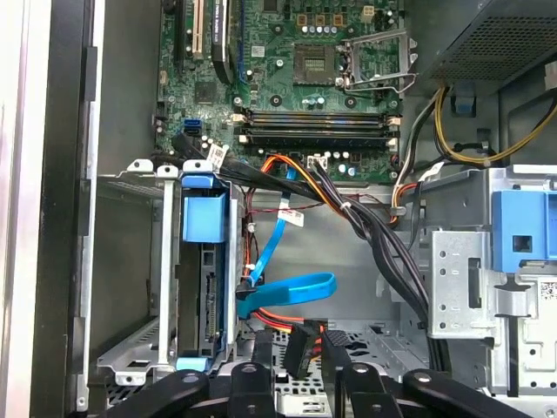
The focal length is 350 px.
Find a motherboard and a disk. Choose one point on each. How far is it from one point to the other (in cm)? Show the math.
Motherboard: at (297, 70), depth ≈ 34.7 cm
Disk: at (206, 287), depth ≈ 20.3 cm
Offset across the image ≈ 19.8 cm
Depth offset = 34.7 − 20.3 = 14.4 cm
Distance = √(offset across the image² + depth offset²) = √(19.8² + 14.4²) = 24.5 cm
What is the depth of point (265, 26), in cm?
35.2
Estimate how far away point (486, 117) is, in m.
0.356
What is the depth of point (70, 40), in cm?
18.9
